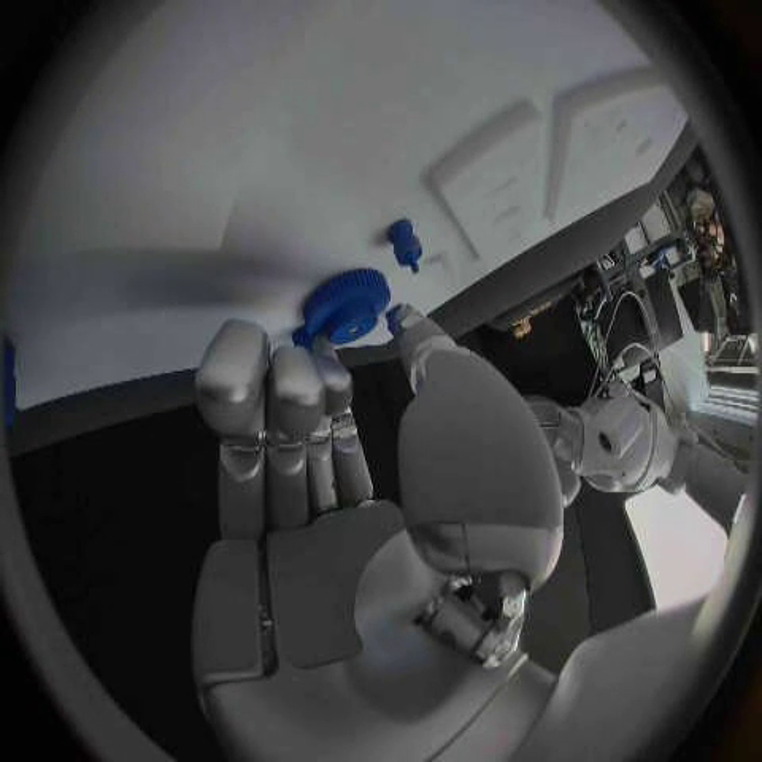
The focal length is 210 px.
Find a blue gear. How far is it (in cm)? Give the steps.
Position in the image: (348, 305)
Edges: (325, 282), (354, 339)
Size in the image = √((354 − 325)² + (339 − 282)²) = 64 px
True size ≈ 4.2 cm
Depth = focal length × true size / size in the image = 210 × 4.2 / 64 = 13.8 cm
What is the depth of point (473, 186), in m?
0.07
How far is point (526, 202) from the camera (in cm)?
9.2
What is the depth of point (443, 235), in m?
0.12
